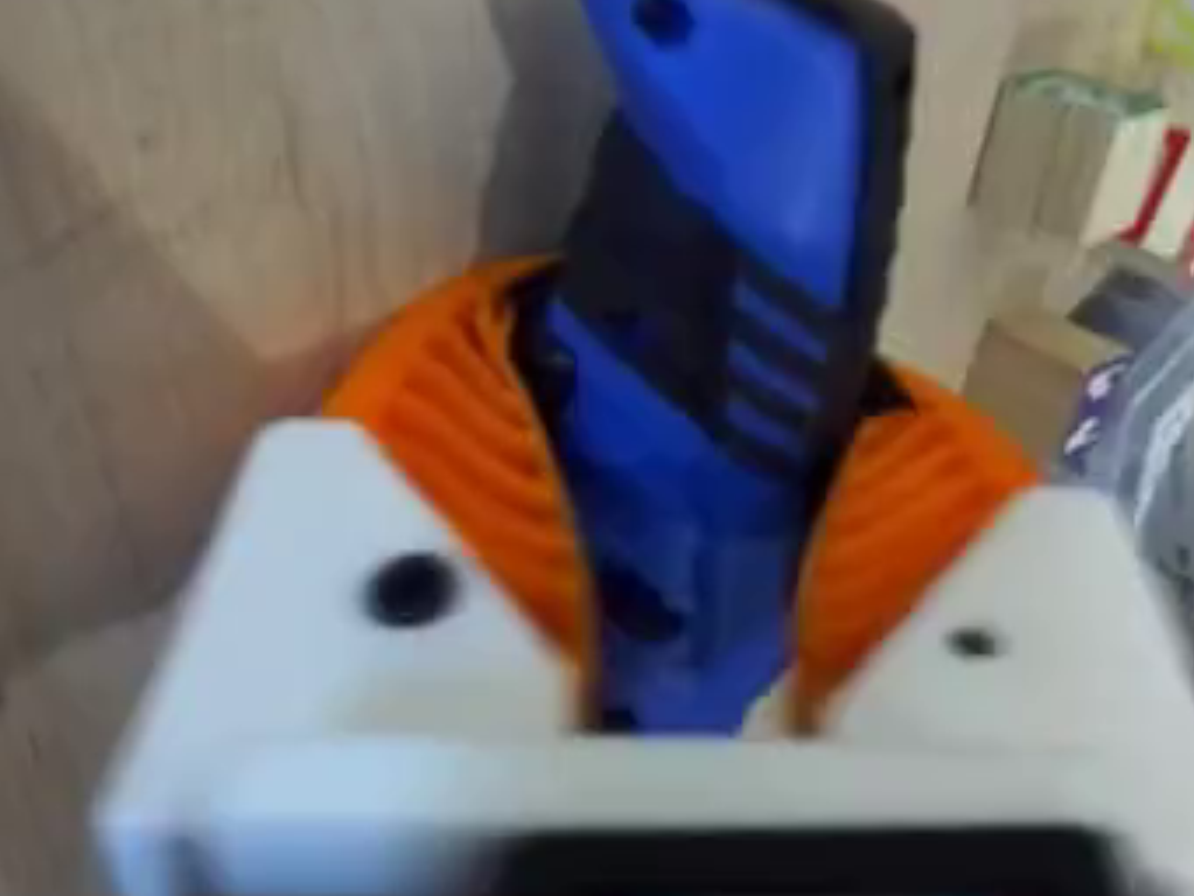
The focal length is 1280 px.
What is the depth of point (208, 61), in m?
0.143
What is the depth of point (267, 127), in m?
0.153
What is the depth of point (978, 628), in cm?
13.3
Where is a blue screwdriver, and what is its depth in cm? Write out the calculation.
Pixel: (712, 327)
Opposite edges: (532, 315), (871, 370)
Span in the image = sqrt((871 - 532)^2 + (370 - 315)^2) = 343 px
Real span: about 4.7 cm
Distance from the camera = focal length * real span / span in the image = 1280 * 4.7 / 343 = 17.5 cm
